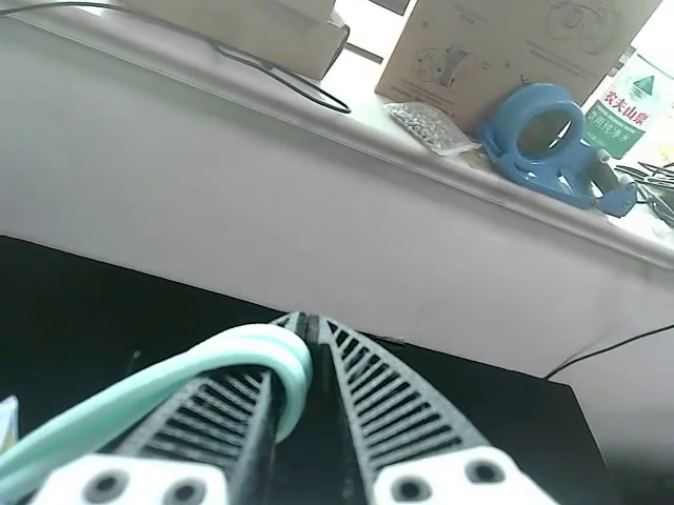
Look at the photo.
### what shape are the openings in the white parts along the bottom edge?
they're round.

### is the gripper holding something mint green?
yes, there's a mint green strip looped between its fingers.

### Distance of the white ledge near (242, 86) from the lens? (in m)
0.417 m

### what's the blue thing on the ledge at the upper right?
a tape dispenser

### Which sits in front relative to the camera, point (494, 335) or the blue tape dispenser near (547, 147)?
the blue tape dispenser near (547, 147)

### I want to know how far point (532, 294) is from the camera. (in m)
0.574 m

